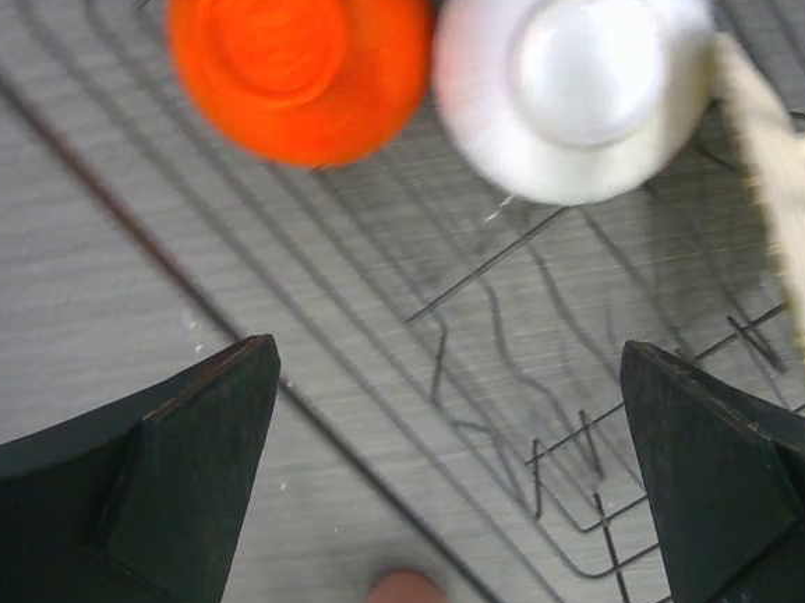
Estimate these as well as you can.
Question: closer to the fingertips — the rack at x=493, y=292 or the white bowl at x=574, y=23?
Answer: white bowl

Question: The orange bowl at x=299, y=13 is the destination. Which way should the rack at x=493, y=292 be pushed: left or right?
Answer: left

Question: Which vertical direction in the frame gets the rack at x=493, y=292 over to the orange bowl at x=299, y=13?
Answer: up

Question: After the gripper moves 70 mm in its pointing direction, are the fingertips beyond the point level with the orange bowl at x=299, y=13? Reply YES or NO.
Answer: NO

